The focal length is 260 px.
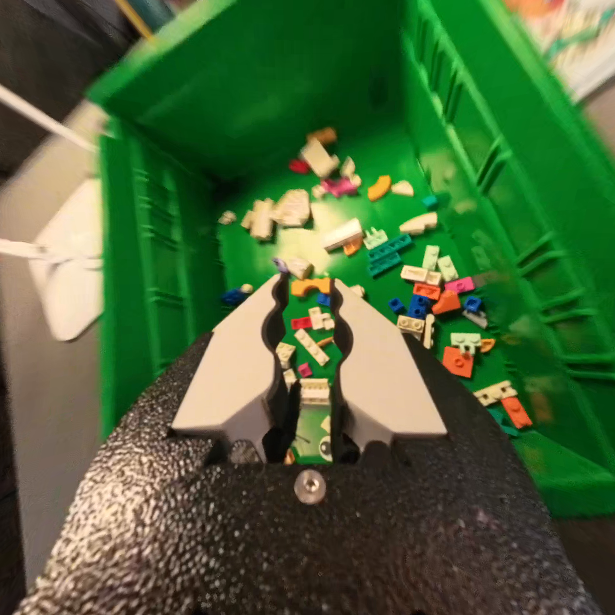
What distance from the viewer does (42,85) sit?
203.6 centimetres

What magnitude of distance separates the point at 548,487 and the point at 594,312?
0.077 m

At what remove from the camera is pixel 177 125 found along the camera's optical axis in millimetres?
201

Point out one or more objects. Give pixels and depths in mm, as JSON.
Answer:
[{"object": "blue brick", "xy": [417, 304], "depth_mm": 172}, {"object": "cream brick", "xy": [299, 267], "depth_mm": 202}, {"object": "orange plate", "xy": [457, 362], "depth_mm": 164}, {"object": "teal plate", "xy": [387, 254], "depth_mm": 189}, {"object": "orange arch brick", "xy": [311, 287], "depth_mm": 202}, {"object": "white slope", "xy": [342, 234], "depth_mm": 196}]

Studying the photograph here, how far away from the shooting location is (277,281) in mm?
124

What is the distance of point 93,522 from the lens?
48mm

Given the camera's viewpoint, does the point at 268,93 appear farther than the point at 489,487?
Yes

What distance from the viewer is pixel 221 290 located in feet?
0.740

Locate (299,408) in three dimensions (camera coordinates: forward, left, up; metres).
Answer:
(0.191, 0.006, -0.074)

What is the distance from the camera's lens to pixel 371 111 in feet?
0.717

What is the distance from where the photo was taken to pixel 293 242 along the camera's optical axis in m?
0.221

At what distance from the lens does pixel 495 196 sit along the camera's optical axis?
0.405 feet

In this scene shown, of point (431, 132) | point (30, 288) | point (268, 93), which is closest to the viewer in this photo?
point (431, 132)

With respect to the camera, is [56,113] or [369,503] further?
[56,113]

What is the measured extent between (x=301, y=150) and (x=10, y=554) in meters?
2.255

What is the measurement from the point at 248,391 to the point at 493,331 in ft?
0.520

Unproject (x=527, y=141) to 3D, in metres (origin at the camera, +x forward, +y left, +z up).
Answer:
(0.097, -0.083, 0.062)

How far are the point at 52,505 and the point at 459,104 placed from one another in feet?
1.541
